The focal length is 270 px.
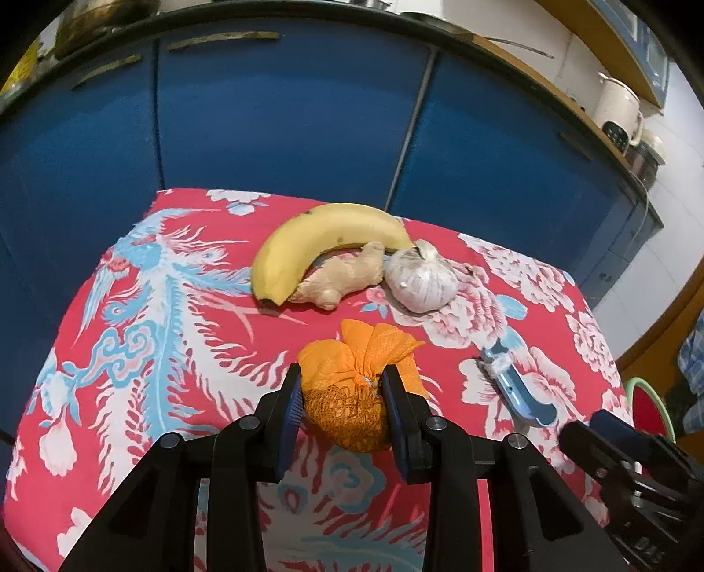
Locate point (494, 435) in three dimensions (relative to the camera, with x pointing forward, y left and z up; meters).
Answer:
(0.137, -0.093, -0.085)

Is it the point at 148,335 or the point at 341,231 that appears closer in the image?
the point at 148,335

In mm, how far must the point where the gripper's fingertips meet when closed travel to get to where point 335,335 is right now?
40

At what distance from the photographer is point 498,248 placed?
0.969 ft

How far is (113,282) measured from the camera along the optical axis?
15.8 centimetres

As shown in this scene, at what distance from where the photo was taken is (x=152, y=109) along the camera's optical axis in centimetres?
23.4

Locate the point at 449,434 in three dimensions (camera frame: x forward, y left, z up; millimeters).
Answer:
(70, -31, -40)

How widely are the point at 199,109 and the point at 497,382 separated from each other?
1.469 feet

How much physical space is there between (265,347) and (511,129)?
1.597 ft

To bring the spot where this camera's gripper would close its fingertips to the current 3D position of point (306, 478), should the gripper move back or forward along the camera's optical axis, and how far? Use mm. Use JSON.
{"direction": "back", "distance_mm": 22}

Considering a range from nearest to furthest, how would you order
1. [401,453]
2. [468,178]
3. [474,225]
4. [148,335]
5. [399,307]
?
[401,453], [148,335], [399,307], [468,178], [474,225]

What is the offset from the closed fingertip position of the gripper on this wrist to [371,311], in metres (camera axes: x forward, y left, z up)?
(0.056, -0.018, 0.027)

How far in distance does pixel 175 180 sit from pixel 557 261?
919 mm

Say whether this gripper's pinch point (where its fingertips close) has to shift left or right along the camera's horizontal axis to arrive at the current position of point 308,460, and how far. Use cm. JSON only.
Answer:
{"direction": "left", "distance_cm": 1.8}

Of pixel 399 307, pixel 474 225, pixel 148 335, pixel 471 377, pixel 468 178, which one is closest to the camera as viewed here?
pixel 148 335

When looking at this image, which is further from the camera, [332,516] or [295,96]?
[295,96]

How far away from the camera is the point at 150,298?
0.516 feet

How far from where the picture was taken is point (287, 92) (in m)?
0.272

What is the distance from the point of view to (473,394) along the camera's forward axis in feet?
0.510

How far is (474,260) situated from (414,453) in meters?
0.238

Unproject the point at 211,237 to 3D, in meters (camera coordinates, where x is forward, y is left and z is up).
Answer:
(0.210, 0.116, 0.054)

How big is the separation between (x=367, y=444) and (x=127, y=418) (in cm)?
12.8

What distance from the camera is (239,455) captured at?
0.060 metres

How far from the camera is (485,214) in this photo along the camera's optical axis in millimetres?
465

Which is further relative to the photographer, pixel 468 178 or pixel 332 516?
pixel 468 178

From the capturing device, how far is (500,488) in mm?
53

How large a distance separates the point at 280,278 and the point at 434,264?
103 mm
